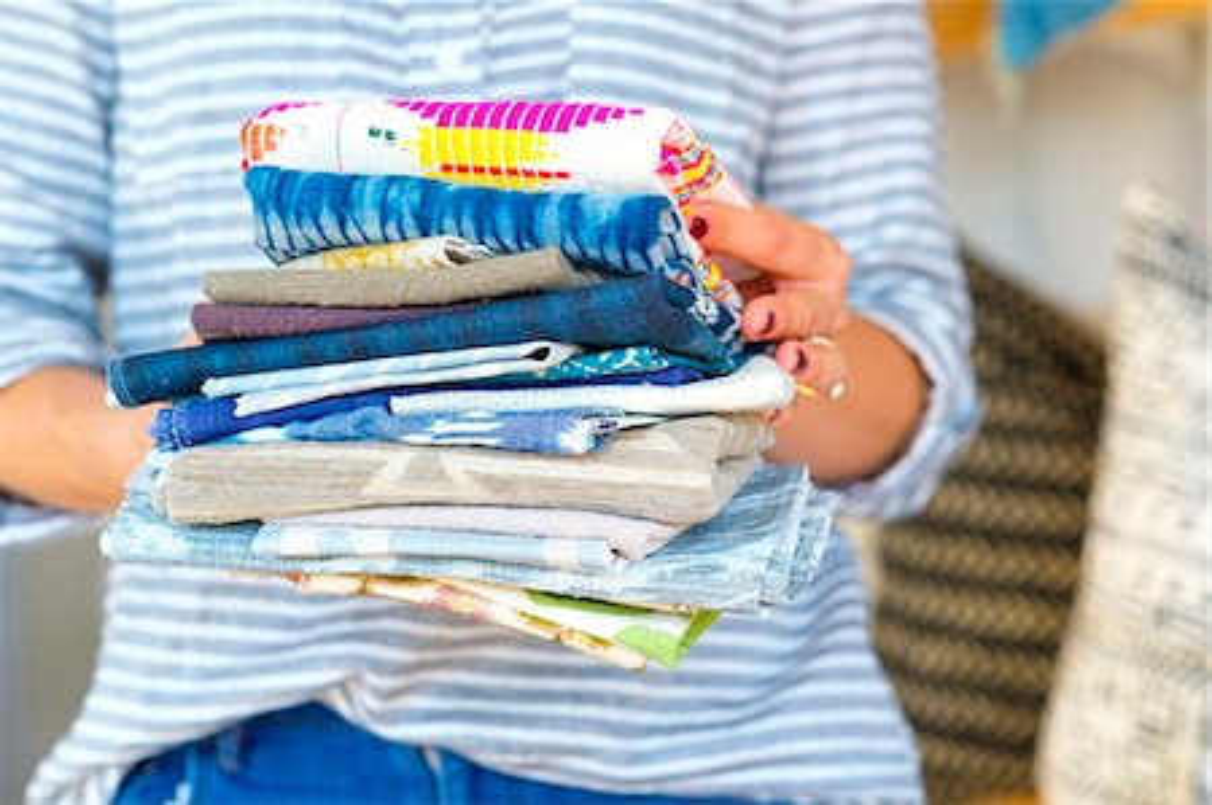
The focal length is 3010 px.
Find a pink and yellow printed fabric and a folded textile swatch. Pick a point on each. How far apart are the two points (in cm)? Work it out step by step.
Pink and yellow printed fabric: pixel (505, 149), depth ~ 117.9 cm
Folded textile swatch: pixel (650, 582), depth ~ 116.2 cm
Gap in the image plane ~ 17.8 cm
Depth gap = 117.9 - 116.2 = 1.7 cm
Distance = sqrt(gap in the image plane**2 + depth gap**2) = sqrt(17.8**2 + 1.7**2) = 17.9 cm
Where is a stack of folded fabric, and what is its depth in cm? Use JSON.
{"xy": [480, 380], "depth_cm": 118.1}
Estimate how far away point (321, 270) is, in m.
1.200
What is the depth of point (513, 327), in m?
1.161
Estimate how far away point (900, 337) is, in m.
1.524
